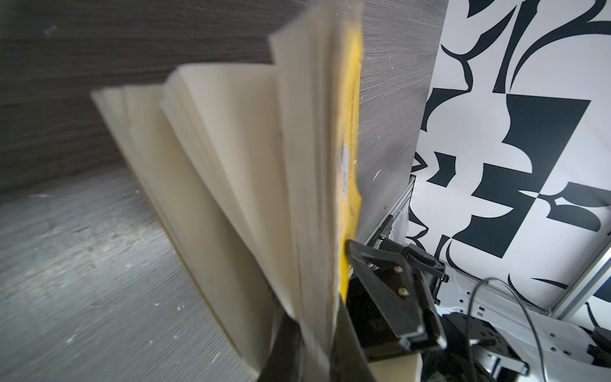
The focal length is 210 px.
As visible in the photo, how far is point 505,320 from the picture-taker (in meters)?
0.34

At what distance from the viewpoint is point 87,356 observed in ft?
0.36

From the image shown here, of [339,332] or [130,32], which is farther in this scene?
[130,32]

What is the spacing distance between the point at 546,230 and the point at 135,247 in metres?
0.83

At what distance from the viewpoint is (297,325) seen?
0.231 feet

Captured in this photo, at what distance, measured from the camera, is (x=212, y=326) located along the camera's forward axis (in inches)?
6.84

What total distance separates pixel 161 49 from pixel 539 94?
69.6 centimetres

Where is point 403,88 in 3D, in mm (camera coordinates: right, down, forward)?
(164, -159, 389)

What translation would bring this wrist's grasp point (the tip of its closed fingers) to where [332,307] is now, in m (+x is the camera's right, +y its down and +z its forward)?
(0.007, -0.010, -0.020)

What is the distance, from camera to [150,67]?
95mm

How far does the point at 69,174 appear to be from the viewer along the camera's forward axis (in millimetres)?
87

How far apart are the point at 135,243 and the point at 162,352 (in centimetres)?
8.3

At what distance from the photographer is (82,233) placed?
9.5 centimetres

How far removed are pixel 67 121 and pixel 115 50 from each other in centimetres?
3.2

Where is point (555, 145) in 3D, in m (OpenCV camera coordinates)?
(0.552, -0.078, 0.486)

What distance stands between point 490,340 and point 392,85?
33.2 centimetres

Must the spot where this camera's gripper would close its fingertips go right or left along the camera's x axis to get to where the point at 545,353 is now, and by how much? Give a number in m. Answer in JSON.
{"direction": "right", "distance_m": 0.319}

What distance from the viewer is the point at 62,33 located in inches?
2.97

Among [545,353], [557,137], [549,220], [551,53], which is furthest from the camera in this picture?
[549,220]

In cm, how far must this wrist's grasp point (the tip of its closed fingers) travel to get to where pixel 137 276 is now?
9.9

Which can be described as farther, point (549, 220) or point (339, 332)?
point (549, 220)

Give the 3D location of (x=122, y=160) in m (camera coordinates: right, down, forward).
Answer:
(-0.088, -0.009, 0.098)

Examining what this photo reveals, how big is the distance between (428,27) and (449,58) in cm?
20.3

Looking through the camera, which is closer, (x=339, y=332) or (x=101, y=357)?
(x=339, y=332)

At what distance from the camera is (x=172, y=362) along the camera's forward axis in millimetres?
152

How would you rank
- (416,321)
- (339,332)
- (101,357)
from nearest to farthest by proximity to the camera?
(339,332), (101,357), (416,321)

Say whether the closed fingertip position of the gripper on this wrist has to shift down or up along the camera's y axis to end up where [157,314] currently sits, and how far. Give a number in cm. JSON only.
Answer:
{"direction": "down", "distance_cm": 2.6}
